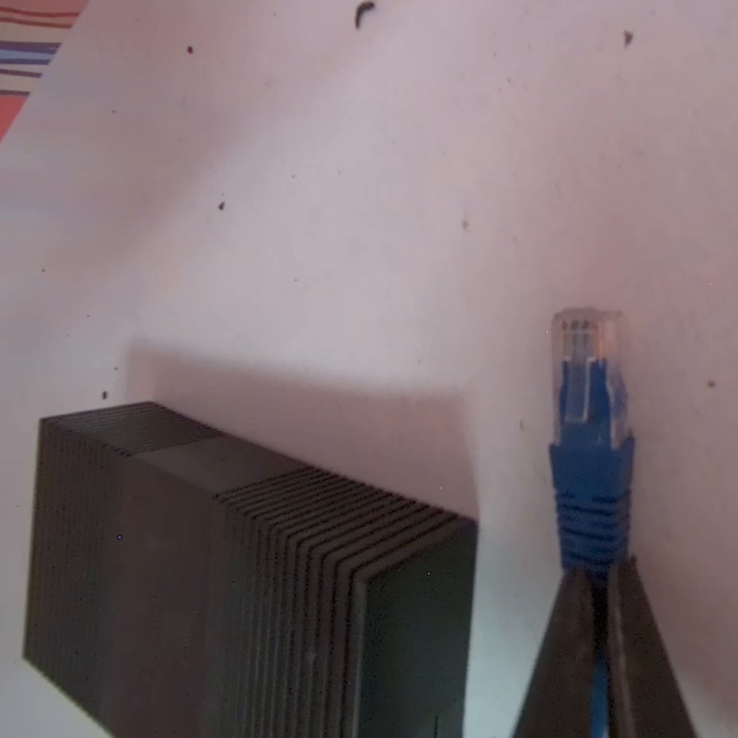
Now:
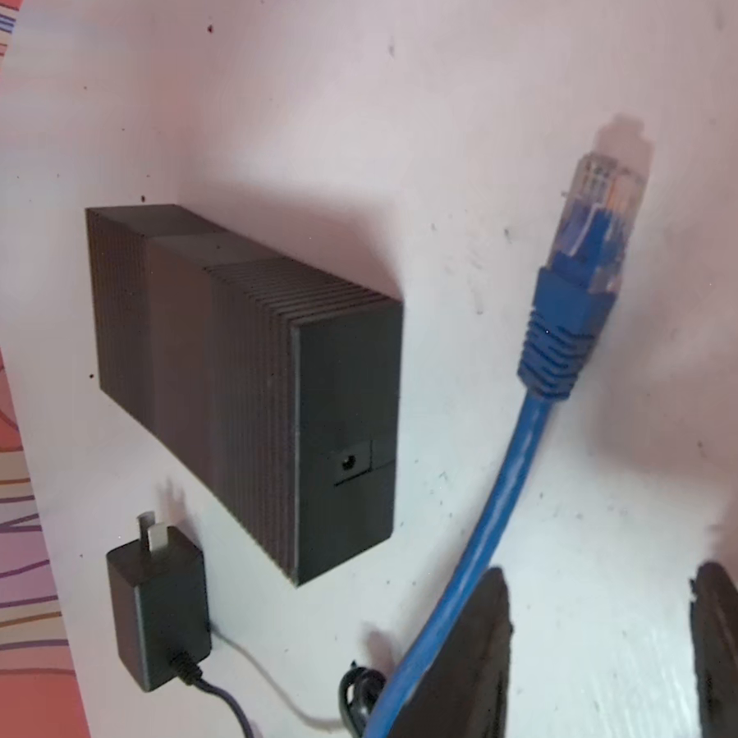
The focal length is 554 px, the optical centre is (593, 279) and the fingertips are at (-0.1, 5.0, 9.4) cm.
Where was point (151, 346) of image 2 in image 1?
[116, 601]
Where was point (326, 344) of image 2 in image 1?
[393, 598]
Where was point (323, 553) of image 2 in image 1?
out of view
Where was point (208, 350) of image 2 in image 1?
[206, 611]
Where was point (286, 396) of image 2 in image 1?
[339, 680]
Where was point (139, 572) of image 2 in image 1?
out of view
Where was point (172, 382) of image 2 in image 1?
[140, 654]
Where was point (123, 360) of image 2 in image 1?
[68, 620]
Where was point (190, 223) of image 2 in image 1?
[176, 429]
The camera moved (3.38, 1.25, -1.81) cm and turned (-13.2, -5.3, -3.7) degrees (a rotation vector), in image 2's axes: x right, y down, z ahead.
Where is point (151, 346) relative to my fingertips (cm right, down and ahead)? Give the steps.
Match in image 1: (116, 601)
Lens distortion: small
Without the rotation = (116, 601) rotated by (13.2, 5.3, 3.7) degrees = (222, 409)
Shift in x = 222 - 151 = 71 px
Pixels from centre = 222 - 593 = -371 px
Depth = (focal length * move right - pixels from centre * move ahead) / shift = (554 * 3.38 - (-371) * (-1.81)) / 71 = (1872.52 - 671.51) / 71 = 1201.01 / 71 = 16.9 cm
Right of the camera = (x - centre x) * depth / focal length = (151 - 593) * 16.9 / 554 = -13.5 cm
Down from the camera = (y - centre y) * depth / focal length = (346 - 279) * 16.9 / 554 = 2.0 cm
Offset = (right, down, depth) - fingertips = (-13.5, 2.0, 16.9) - (-0.1, 5.0, 9.4) = (-13.4, -3.0, 7.5) cm
Would closing now pinch that exact spot? no
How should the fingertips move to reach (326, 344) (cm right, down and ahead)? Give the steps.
Match in image 1: (393, 598)
Lens distortion: small
Without the rotation = (393, 598) rotated by (13.2, 5.3, 3.7) degrees = (451, 429)
Shift in x = 451 - 326 = 125 px
Pixels from centre = 451 - 593 = -142 px
Depth = (focal length * move right - pixels from centre * move ahead) / shift = (554 * 3.38 - (-142) * (-1.81)) / 125 = (1872.52 - 257.02) / 125 = 1615.5 / 125 = 12.9 cm
Right of the camera = (x - centre x) * depth / focal length = (326 - 593) * 12.9 / 554 = -6.2 cm
Down from the camera = (y - centre y) * depth / focal length = (344 - 279) * 12.9 / 554 = 1.5 cm
Offset = (right, down, depth) - fingertips = (-6.2, 1.5, 12.9) - (-0.1, 5.0, 9.4) = (-6.1, -3.5, 3.5) cm
Would closing now pinch that exact spot? no
